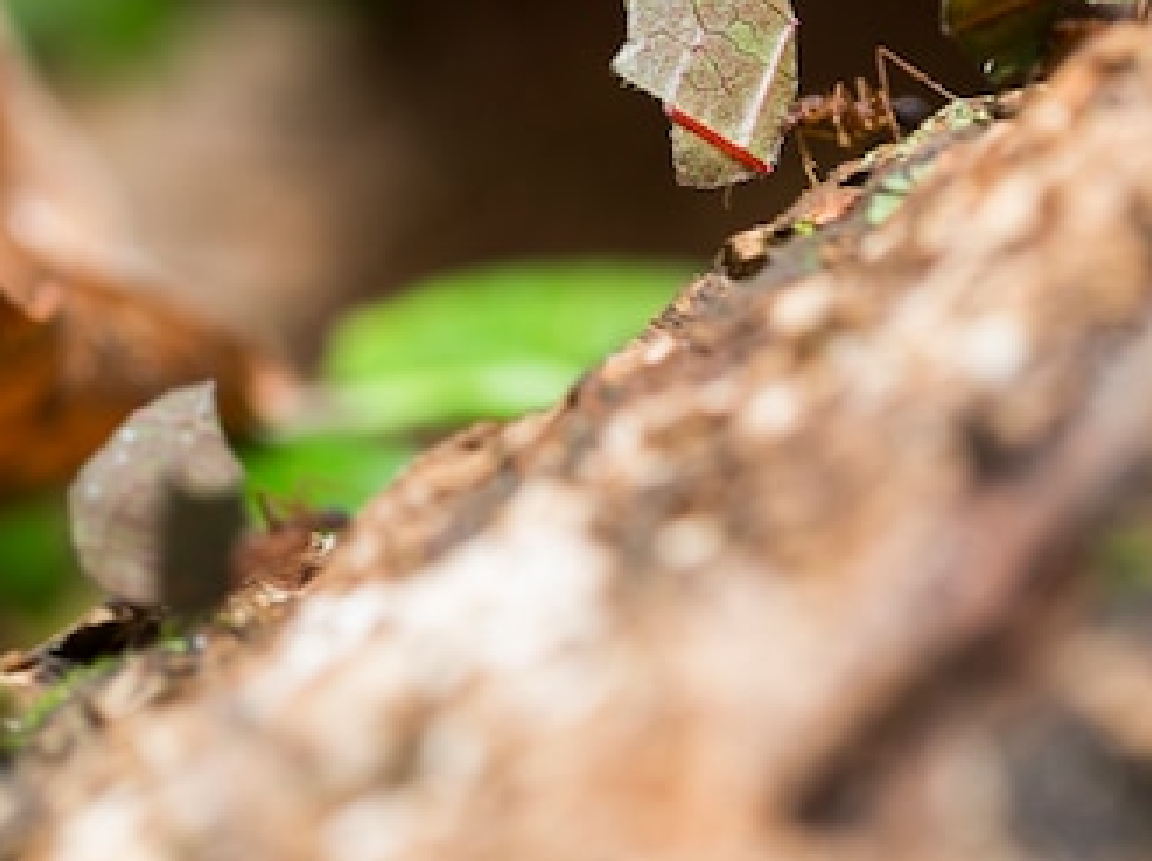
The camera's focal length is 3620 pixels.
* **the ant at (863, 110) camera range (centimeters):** 21
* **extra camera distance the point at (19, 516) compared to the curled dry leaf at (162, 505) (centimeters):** 10
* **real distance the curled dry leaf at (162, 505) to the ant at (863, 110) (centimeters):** 5
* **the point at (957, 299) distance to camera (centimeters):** 18
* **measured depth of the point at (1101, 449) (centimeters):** 16
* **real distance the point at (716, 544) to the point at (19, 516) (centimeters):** 14
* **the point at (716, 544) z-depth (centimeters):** 17
